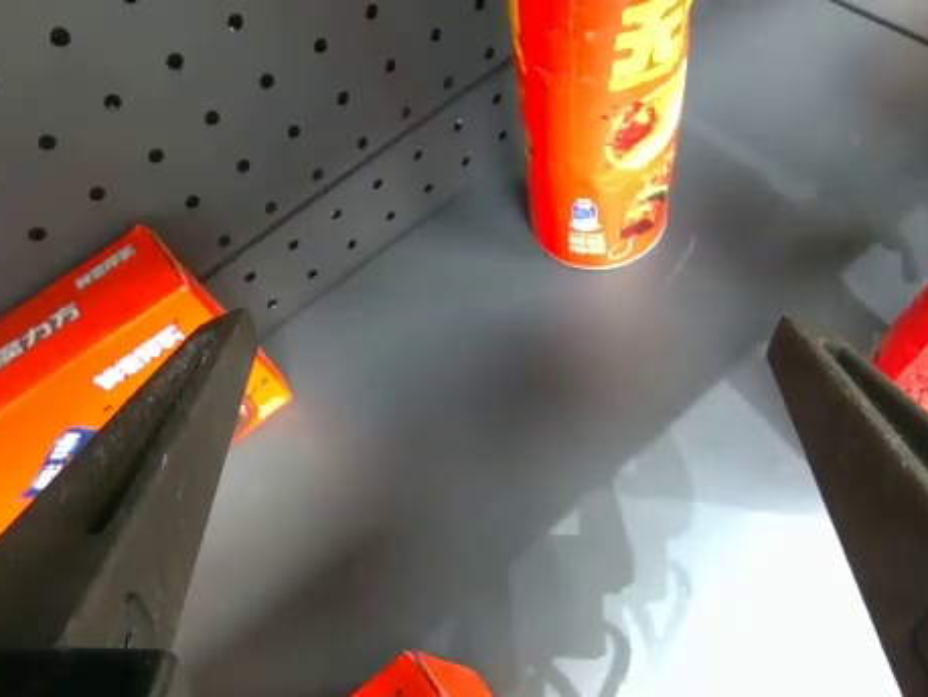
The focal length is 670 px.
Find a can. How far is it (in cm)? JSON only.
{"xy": [602, 49], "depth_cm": 21.0}
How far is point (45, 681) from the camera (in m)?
0.062
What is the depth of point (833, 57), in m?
0.355
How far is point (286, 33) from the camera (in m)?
0.219
